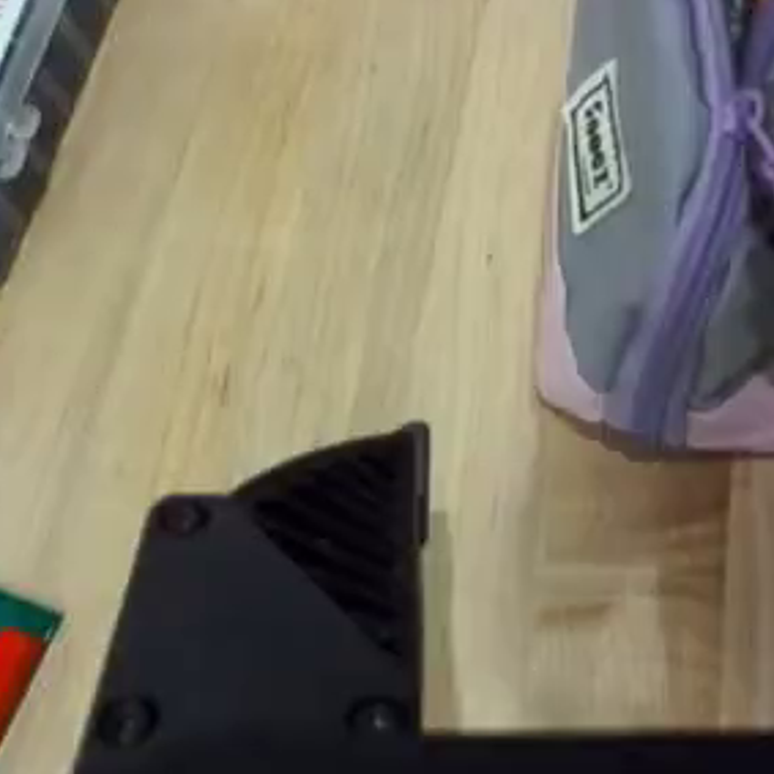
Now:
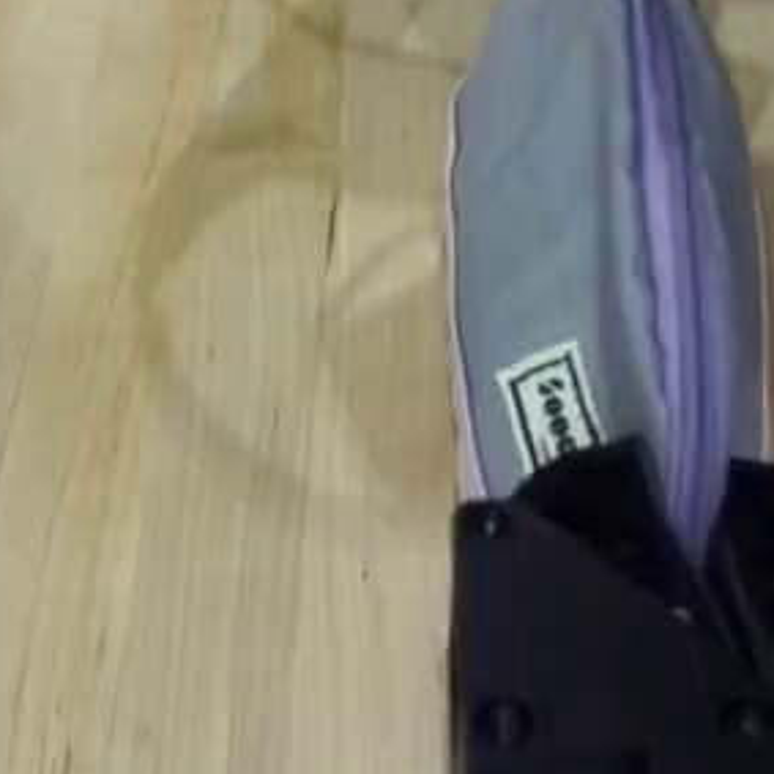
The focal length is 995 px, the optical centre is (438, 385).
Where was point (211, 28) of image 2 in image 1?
out of view
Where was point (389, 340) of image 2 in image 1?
[534, 66]
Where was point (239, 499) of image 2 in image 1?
[386, 188]
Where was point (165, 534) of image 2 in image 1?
[321, 211]
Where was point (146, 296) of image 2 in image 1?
[320, 16]
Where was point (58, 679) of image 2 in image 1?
[224, 314]
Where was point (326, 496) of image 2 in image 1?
[463, 191]
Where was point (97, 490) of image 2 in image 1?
[266, 172]
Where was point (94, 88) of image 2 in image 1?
out of view
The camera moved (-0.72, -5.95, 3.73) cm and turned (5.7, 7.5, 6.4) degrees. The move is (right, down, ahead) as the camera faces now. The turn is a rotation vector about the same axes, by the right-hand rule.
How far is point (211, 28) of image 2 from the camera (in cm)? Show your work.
Same point in image 1: out of view, so can't triangulate
Depth by eye ≈ 37.6 cm
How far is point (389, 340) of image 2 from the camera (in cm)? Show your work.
Same point in image 1: (534, 66)
Lens distortion: small
Without the rotation = (534, 66) rotated by (-5.7, -7.5, -6.4) degrees = (373, 171)
Shift in y = 171 - 340 = -169 px
Pixels from centre = 171 - 385 = -214 px
Depth = (focal length * move down - pixels from centre * move ahead) / shift = (995 * (-5.95) - (-214) * 3.73) / (-169) = (-5920.25 - (-798.22)) / (-169) = -5122.03 / (-169) = 30.3 cm
